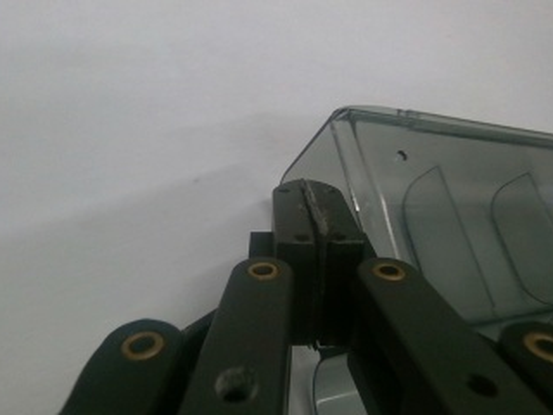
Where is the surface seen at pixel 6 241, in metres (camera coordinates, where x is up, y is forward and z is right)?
(-0.010, 0.102, -0.076)

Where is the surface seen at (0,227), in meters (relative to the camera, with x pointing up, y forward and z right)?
(-0.006, 0.103, -0.078)

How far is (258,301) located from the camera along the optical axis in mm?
65

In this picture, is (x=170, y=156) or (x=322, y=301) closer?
(x=322, y=301)

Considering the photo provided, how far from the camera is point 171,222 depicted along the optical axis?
12.5 cm

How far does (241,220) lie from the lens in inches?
5.37

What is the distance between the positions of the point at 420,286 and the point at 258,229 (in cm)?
7.7

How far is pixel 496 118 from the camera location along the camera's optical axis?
0.248 metres

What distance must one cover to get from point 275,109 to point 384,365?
127 millimetres

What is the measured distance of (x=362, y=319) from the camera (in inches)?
2.83

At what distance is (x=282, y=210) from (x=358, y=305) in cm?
3.2

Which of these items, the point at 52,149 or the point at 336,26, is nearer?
the point at 52,149

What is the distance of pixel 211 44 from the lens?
0.168 meters

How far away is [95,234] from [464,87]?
0.239 meters

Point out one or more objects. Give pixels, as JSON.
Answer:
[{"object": "tray", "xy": [484, 225]}]

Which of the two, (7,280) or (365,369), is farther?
(7,280)

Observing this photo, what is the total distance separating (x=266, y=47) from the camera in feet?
0.601

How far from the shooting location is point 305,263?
8.1 cm
